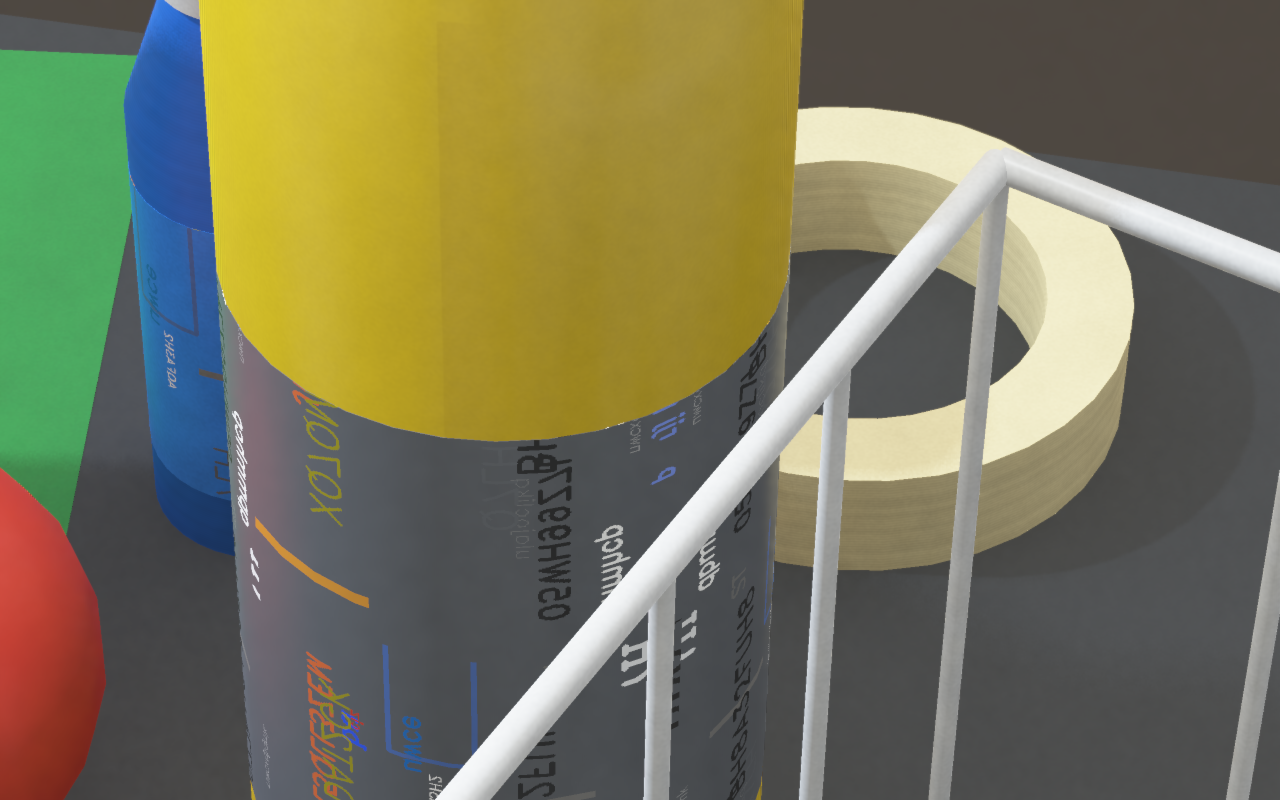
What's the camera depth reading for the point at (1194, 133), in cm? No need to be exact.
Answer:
~239 cm
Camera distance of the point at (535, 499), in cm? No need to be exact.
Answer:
~65 cm
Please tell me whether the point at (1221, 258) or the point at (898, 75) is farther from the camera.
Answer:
the point at (898, 75)
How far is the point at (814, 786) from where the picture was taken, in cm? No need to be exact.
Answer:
~65 cm
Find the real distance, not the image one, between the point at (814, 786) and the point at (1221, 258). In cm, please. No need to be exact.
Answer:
~10 cm
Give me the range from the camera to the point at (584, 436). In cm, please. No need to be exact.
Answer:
~64 cm
